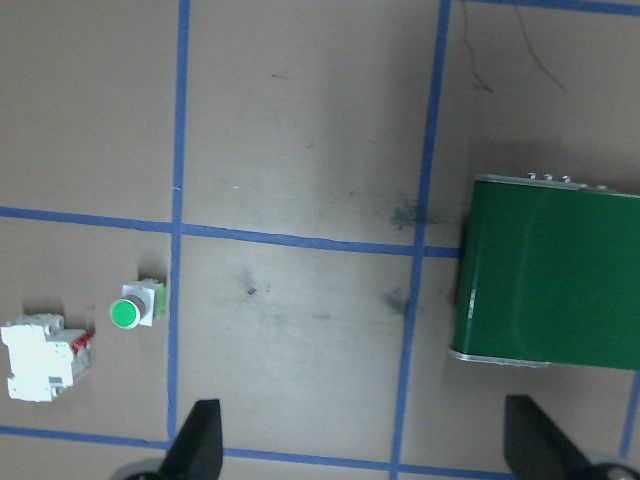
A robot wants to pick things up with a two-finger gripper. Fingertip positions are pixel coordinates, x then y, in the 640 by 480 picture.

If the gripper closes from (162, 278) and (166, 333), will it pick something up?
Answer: No

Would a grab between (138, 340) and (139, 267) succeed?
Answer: Yes

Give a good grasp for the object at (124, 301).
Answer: [[108, 305], [171, 302]]

